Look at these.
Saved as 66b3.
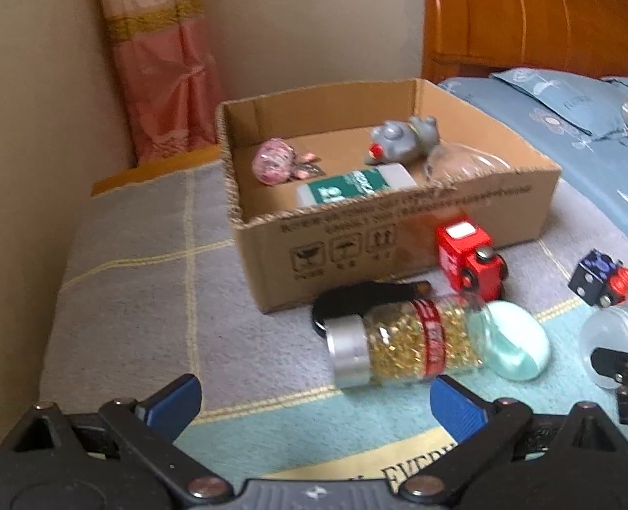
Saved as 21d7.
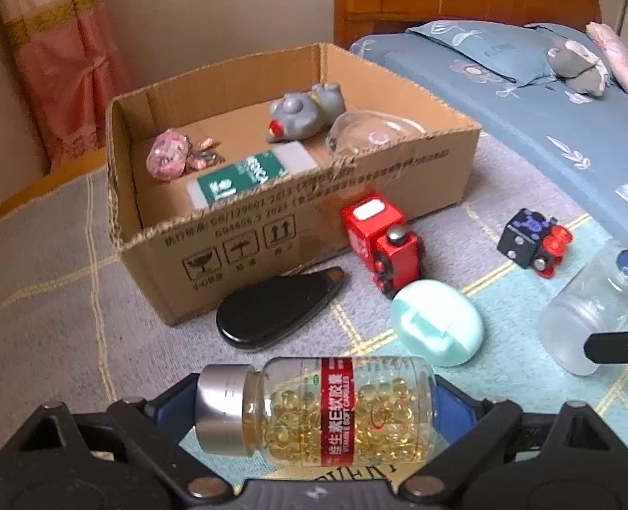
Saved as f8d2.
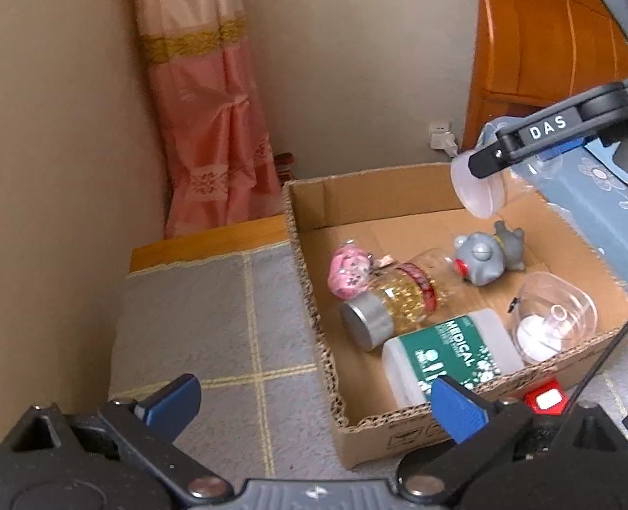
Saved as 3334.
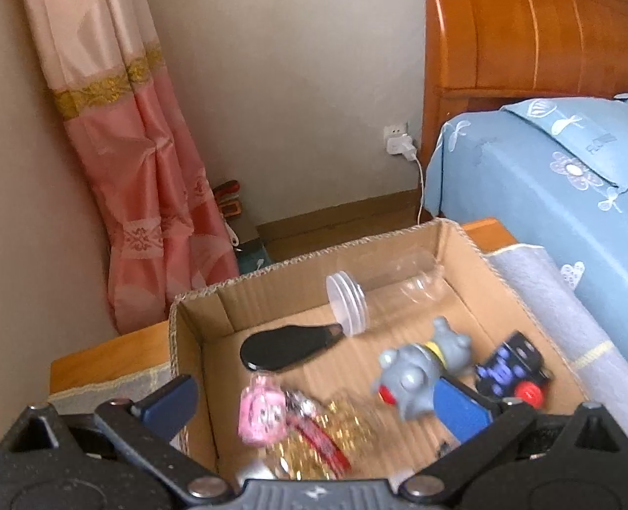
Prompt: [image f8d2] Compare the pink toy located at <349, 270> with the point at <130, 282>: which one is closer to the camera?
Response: the pink toy located at <349, 270>

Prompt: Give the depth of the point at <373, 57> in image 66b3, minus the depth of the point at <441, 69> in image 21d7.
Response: 31 cm

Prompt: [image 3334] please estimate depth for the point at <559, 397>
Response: around 20 cm

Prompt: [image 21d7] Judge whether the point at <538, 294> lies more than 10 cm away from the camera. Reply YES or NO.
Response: YES

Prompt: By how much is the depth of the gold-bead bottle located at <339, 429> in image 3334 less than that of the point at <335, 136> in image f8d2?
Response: 96 cm

